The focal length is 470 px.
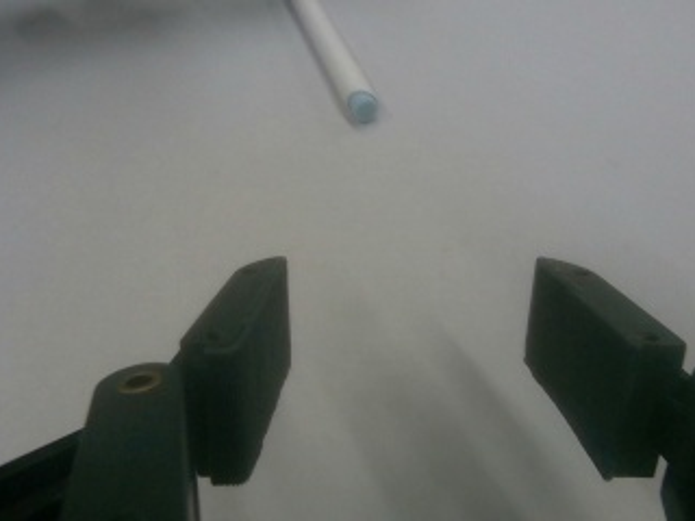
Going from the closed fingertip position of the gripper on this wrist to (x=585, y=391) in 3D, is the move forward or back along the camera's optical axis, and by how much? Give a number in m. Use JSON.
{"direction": "back", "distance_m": 0.035}

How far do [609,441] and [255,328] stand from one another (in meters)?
0.058

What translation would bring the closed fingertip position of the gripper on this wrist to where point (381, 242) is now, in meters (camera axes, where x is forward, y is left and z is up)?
(0.046, 0.002, 0.015)

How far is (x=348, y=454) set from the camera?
117 mm

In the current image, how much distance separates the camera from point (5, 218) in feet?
0.582

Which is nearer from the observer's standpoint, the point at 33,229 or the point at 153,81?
the point at 33,229

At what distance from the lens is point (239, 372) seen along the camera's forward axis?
6.9 centimetres

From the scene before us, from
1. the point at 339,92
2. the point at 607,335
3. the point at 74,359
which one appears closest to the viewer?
the point at 607,335

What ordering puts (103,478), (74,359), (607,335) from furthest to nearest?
1. (74,359)
2. (607,335)
3. (103,478)

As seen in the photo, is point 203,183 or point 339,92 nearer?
point 203,183

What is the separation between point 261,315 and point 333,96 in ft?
0.507

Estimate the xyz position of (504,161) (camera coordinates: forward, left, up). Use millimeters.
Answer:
(176, -60, 38)

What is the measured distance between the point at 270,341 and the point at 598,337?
0.055m

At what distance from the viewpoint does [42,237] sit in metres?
0.170

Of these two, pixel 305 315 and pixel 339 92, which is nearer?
pixel 305 315

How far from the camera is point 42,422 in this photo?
129mm

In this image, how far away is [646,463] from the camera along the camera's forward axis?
2.72 inches

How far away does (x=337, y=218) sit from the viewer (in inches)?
6.50

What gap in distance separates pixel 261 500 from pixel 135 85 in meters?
0.197

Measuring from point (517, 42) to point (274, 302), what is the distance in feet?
0.672

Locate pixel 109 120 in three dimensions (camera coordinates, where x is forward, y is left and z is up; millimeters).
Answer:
(211, 104, 62)

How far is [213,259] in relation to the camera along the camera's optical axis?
0.519 ft

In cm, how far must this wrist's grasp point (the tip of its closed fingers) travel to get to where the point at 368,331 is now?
2.9

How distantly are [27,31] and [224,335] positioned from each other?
28.5 cm

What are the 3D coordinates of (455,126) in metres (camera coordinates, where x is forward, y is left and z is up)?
(0.191, -0.044, 0.055)

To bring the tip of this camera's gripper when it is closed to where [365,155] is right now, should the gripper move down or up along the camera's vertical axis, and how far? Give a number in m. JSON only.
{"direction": "up", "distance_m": 0.050}

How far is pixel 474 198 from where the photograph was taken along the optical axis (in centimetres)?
16.6
